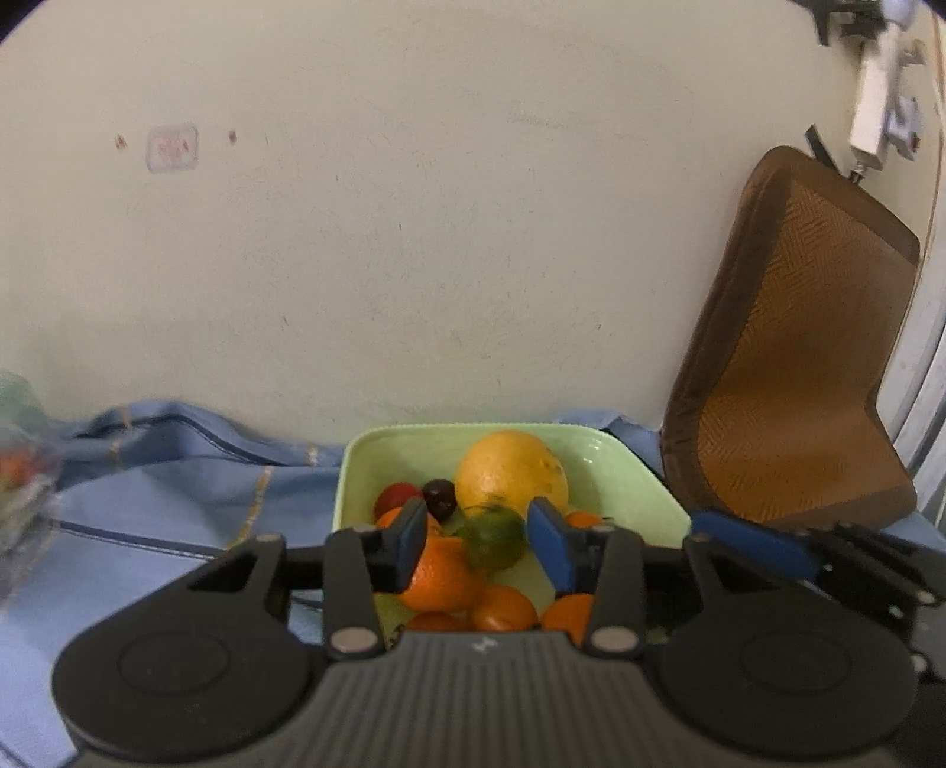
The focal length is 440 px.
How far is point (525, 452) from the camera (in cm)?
23.3
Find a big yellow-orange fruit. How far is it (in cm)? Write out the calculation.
Pixel: (510, 468)
Edge pixels: (456, 474), (564, 474)
Size in the image = 564 - 456 = 108 px
Physical size: about 6.0 cm
Depth = focal length * physical size / size in the image = 440 * 6.0 / 108 = 24.4 cm
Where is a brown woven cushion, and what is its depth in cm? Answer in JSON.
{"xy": [773, 430], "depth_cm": 33.3}
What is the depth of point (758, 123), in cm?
21.7
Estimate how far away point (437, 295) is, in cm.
24.9
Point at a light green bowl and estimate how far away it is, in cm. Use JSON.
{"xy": [609, 484], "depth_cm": 26.6}
